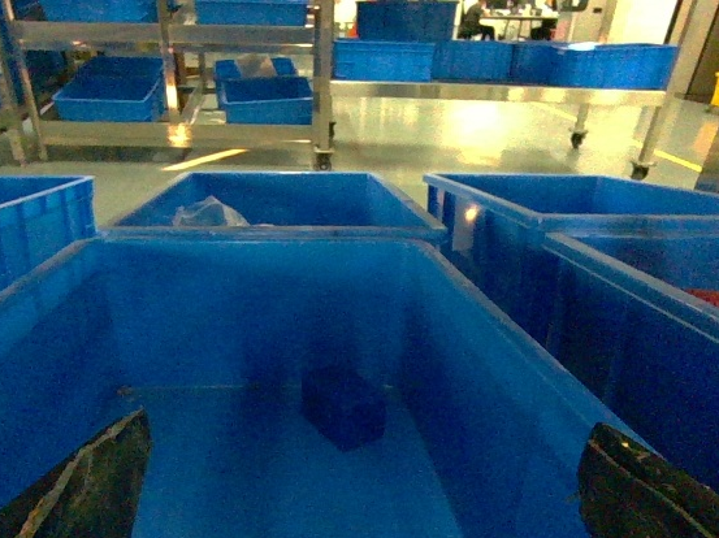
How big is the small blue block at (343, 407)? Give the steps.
Physical size ≈ 7.9 cm
Edge pixels: (343, 365), (343, 450)
Size in the image = 450 - 365 = 85 px
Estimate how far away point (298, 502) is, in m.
0.397
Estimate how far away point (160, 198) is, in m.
0.716
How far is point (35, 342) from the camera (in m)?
0.360
